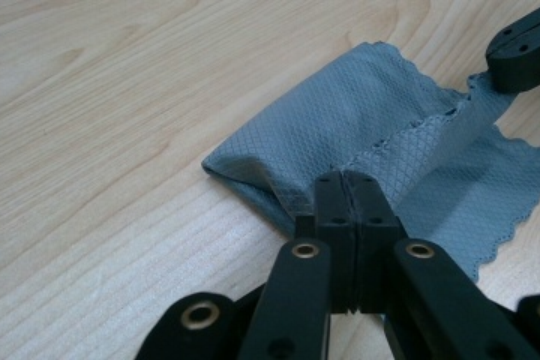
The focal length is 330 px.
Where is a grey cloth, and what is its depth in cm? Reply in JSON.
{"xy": [369, 120], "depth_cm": 16.8}
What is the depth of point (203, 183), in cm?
15.1
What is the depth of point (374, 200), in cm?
8.7
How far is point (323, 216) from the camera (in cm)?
8.1
